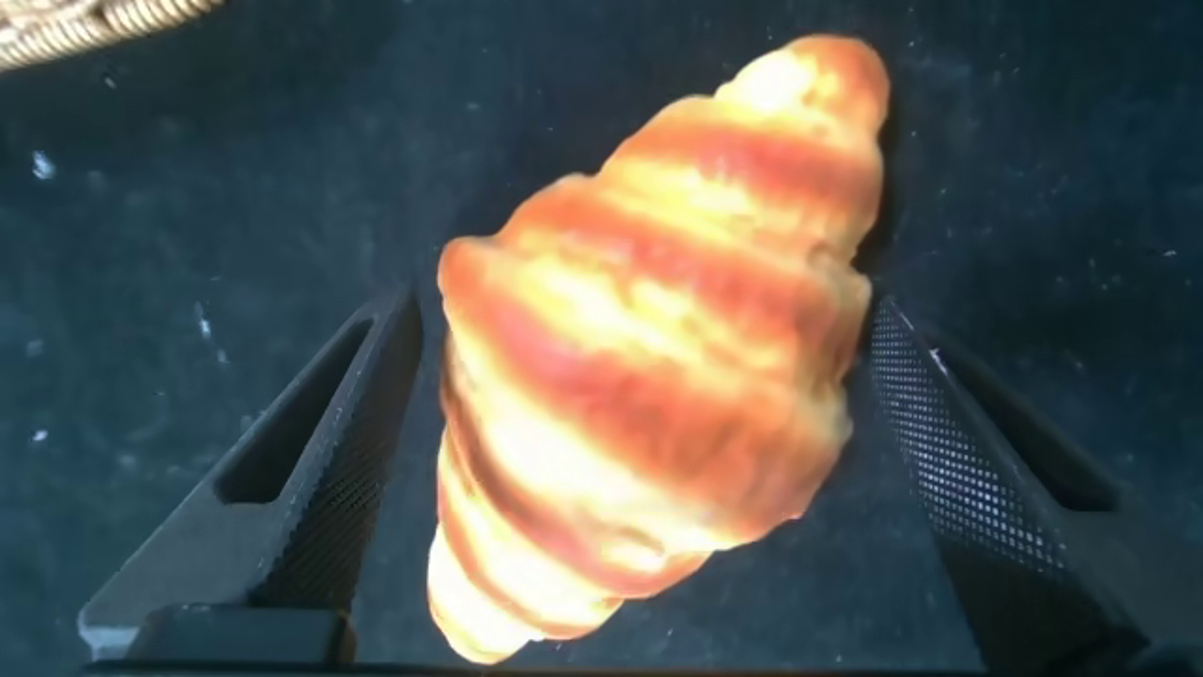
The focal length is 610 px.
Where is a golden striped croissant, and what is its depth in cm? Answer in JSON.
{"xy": [658, 303], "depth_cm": 9.4}
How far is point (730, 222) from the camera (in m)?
0.098
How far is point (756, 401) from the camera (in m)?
0.098
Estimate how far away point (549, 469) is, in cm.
10.1
